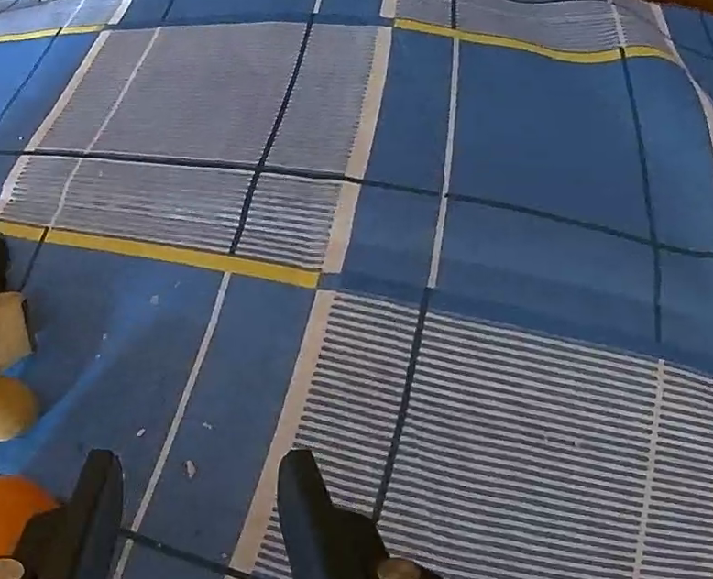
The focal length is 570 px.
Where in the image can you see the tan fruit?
(1, 405)

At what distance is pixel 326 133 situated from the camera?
0.247 meters

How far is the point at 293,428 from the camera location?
18.7cm

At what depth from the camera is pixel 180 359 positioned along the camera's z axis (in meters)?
0.200

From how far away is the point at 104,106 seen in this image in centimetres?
26.9

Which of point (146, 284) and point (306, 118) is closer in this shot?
point (146, 284)

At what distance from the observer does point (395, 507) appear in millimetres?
172

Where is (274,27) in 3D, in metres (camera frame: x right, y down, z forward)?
(-0.038, -0.144, 0.285)

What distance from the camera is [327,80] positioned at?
26.3cm

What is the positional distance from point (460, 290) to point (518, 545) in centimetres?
9.2

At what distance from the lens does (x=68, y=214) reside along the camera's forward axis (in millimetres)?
236

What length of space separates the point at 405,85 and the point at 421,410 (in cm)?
15.4

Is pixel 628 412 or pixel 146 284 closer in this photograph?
pixel 628 412

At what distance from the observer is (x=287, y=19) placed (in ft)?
0.940

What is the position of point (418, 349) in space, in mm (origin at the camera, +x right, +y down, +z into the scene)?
(22, 21, 198)

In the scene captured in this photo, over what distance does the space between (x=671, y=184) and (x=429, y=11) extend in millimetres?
153

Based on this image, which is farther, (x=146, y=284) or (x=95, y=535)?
(x=146, y=284)

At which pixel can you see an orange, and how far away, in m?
[1, 515], 0.140 m

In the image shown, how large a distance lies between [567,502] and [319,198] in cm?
15.0
